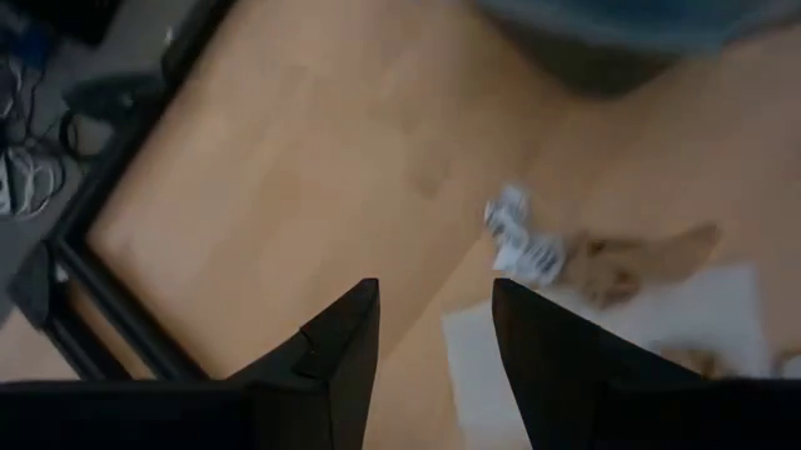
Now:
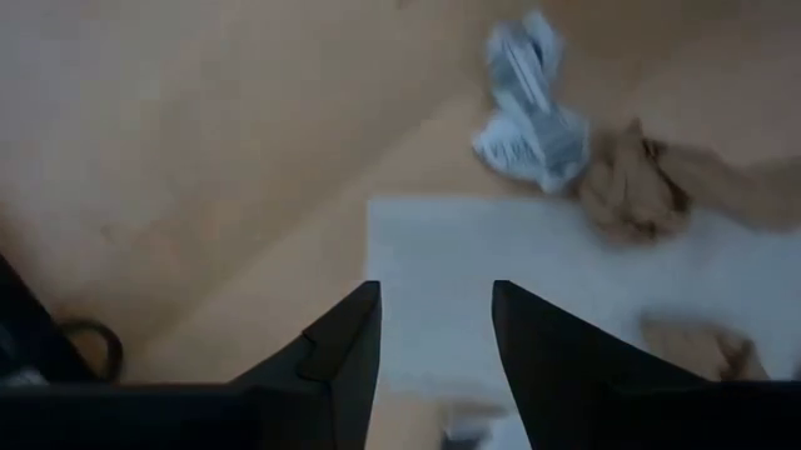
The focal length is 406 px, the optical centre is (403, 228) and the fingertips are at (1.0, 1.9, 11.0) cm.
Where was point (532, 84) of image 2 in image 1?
[515, 227]
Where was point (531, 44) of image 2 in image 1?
[508, 204]
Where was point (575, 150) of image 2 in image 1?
[553, 255]
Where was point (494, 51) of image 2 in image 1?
[487, 216]
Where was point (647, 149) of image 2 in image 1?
[593, 247]
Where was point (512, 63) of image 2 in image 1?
[499, 218]
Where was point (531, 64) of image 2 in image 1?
[510, 215]
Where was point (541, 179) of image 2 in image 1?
[538, 277]
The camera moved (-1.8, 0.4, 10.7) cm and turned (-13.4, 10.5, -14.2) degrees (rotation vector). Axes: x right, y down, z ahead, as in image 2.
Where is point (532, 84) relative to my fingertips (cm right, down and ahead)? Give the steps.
Match in image 1: (515, 227)
Lens distortion: small
Without the rotation = (515, 227) rotated by (13.4, -10.5, 14.2) degrees = (448, 151)
Disparity in x = 448 − 532 = -84 px
Pixels from centre = 448 − 403 = 45 px
Depth = (focal length × move right − pixels from centre × move ahead) / disparity = (406 × (-1.8) − 45 × 10.7) / (-84) = (-730.8 − 481.5) / (-84) = -1212.3 / (-84) = 14.4 cm
Right of the camera = (x − centre x) × depth / focal length = (532 − 403) × 14.4 / 406 = 4.6 cm
Down from the camera = (y − centre y) × depth / focal length = (84 − 228) × 14.4 / 406 = -5.1 cm
Offset = (right, down, depth) − fingertips = (4.6, -5.1, 14.4) − (1.0, 1.9, 11.0) = (3.6, -7.0, 3.4) cm
Between the fingers? no
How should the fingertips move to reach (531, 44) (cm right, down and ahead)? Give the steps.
Match in image 1: (508, 204)
Lens distortion: small
Without the rotation = (508, 204) rotated by (13.4, -10.5, 14.2) degrees = (449, 127)
Disparity in y = 127 − 44 = 83 px
Pixels from centre = 127 − 228 = -101 px
Depth = (focal length × move down − pixels from centre × move ahead) / disparity = (406 × 0.4 − (-101) × 10.7) / 83 = (162.4 − (-1080.7)) / 83 = 1243.1 / 83 = 15.0 cm
Right of the camera = (x − centre x) × depth / focal length = (531 − 403) × 15.0 / 406 = 4.7 cm
Down from the camera = (y − centre y) × depth / focal length = (44 − 228) × 15.0 / 406 = -6.8 cm
Offset = (right, down, depth) − fingertips = (4.7, -6.8, 15.0) − (1.0, 1.9, 11.0) = (3.7, -8.7, 4.0) cm
Between the fingers? no
